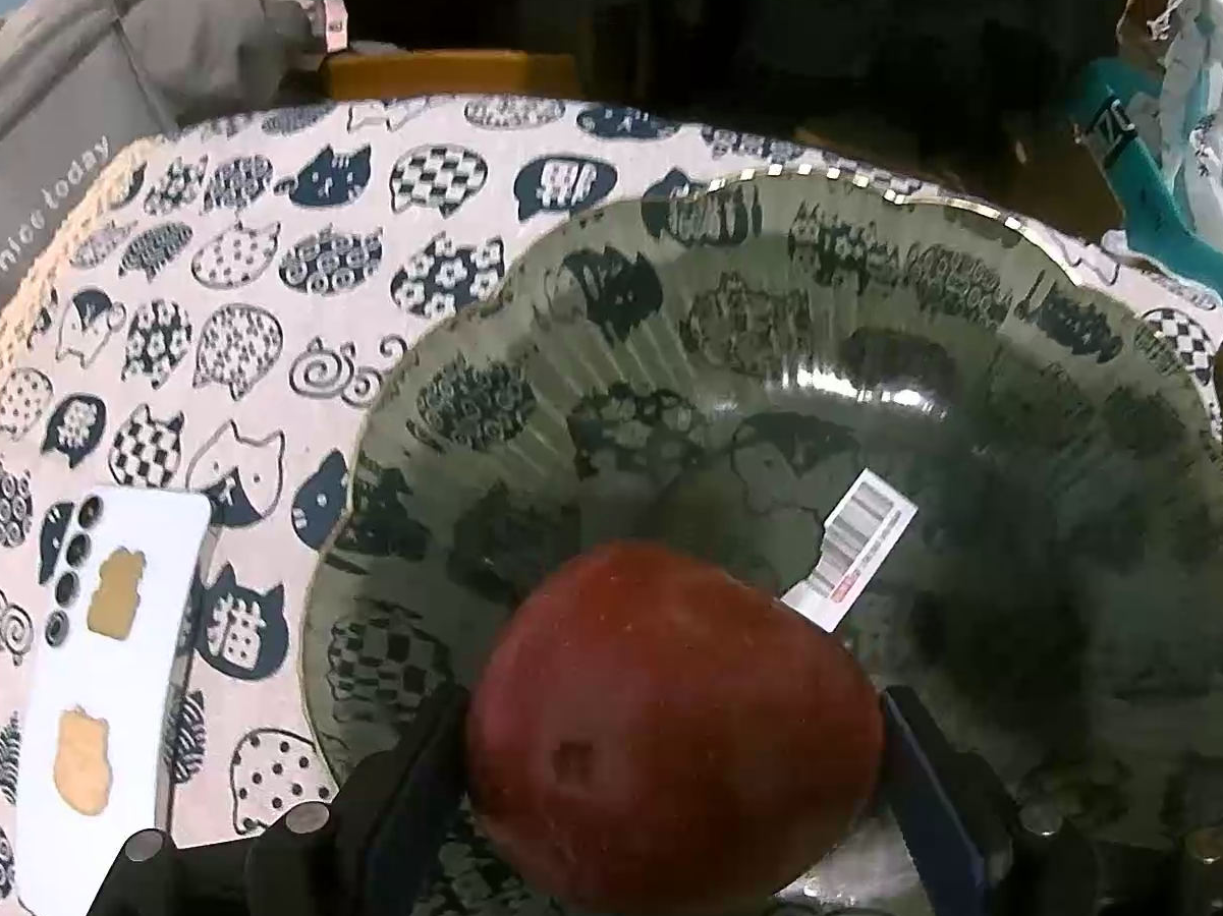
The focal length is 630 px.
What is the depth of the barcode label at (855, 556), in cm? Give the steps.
Physical size ≈ 1.9 cm
Edges: (823, 533), (876, 571)
Size in pixels = sqrt((876 - 823)^2 + (571 - 533)^2) = 65 px
Distance from the camera = focal length * physical size / size in pixels = 630 * 1.9 / 65 = 18.4 cm
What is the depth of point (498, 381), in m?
0.179
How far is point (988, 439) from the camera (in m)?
0.183
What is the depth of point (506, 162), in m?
0.204
